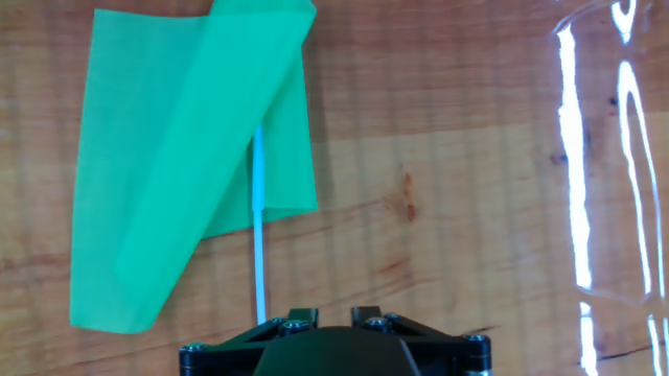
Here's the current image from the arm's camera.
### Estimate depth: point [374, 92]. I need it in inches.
I'd estimate 19.4 in.

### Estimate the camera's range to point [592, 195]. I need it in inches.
Roughly 21.0 in.

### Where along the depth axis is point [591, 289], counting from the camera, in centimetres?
53.2 cm or so.

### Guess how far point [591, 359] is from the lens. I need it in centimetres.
Close to 53.2 cm.

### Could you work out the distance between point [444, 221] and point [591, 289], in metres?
That's roughly 0.189 m.

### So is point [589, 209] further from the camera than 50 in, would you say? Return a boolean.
False

